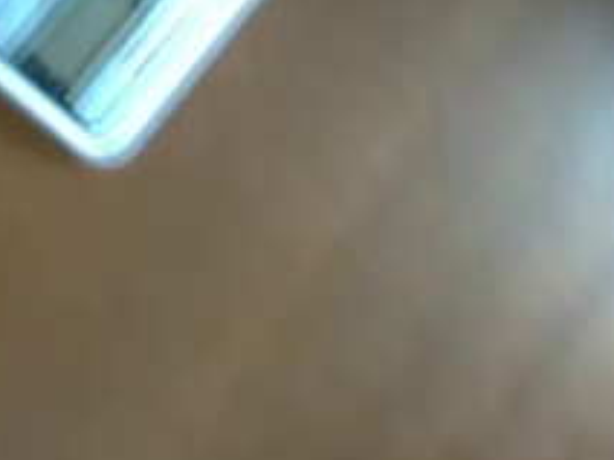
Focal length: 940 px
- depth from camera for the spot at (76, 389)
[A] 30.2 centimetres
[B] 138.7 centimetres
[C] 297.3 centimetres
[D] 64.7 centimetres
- A
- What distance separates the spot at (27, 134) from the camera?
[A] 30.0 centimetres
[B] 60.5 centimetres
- A
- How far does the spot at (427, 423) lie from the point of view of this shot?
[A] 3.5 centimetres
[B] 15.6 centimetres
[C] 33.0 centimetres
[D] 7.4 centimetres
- C
